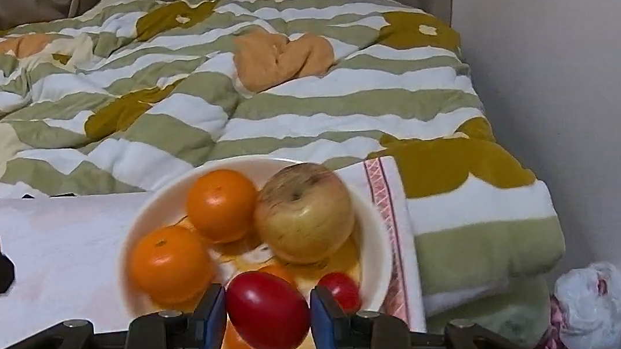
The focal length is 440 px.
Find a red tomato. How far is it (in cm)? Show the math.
Location: (268, 312)
Edges: (241, 337), (292, 286)
Size in pixels = √((292 - 241)² + (337 - 286)²) = 72 px
Real size ≈ 2.3 cm
Distance from the camera = focal length · real size / size in pixels = 440 · 2.3 / 72 = 14.1 cm
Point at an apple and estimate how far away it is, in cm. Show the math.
Location: (305, 211)
Edges: (269, 179), (339, 249)
Size in pixels = √((339 - 269)² + (249 - 179)²) = 99 px
Real size ≈ 7.0 cm
Distance from the camera = focal length · real size / size in pixels = 440 · 7.0 / 99 = 31.1 cm
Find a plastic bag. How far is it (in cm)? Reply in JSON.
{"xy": [589, 309], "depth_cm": 51.4}
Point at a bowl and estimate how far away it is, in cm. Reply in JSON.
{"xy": [374, 236], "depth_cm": 30.7}
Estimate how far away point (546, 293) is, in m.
0.526
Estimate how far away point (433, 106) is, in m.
0.732
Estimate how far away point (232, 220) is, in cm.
31.8
